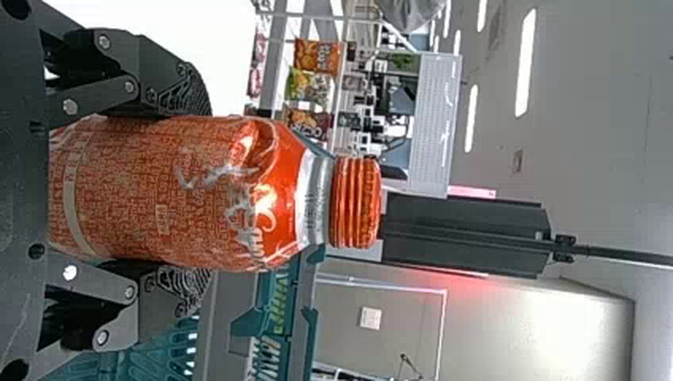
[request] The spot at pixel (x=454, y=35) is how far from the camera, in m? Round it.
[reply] 6.61 meters, roughly.
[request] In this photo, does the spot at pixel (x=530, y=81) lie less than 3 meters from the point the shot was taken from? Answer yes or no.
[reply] No.
